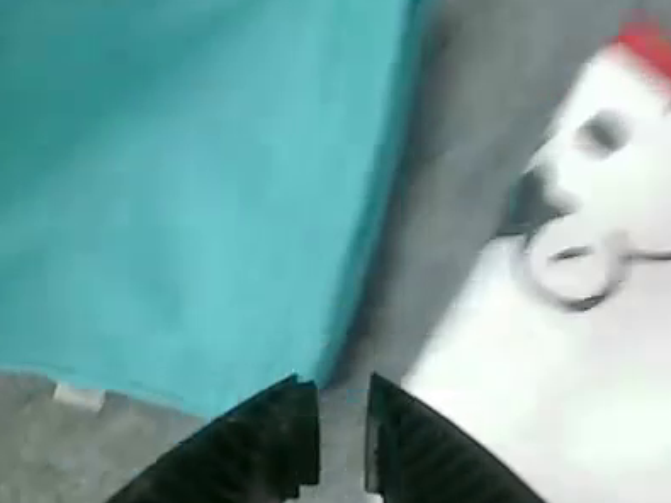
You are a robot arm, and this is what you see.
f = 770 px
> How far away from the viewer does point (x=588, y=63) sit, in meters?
0.225 meters
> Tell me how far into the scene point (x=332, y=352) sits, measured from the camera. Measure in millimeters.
237 millimeters
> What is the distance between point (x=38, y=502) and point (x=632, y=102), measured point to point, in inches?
8.3 inches
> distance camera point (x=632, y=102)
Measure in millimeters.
201 millimeters
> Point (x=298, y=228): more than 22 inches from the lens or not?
Nope
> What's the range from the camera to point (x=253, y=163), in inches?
8.9 inches
